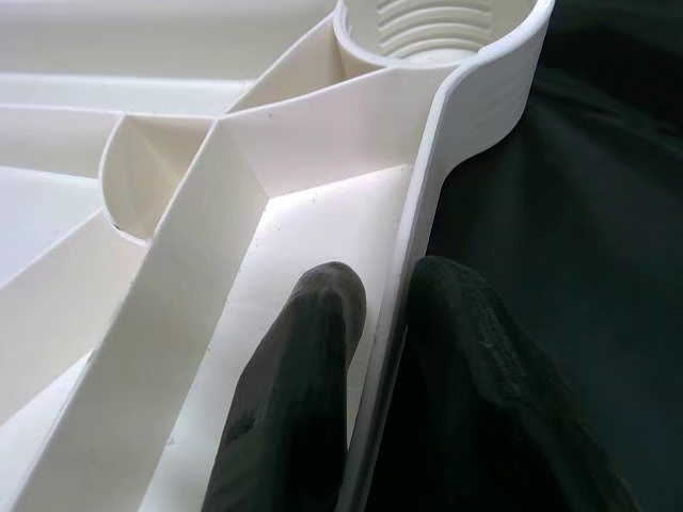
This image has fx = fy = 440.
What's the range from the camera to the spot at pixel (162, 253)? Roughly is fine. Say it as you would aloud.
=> twelve centimetres
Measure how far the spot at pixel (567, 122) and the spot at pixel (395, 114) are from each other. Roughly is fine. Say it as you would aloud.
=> six centimetres
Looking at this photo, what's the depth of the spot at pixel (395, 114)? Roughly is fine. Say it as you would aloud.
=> twelve centimetres
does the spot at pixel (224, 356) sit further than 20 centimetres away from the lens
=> no
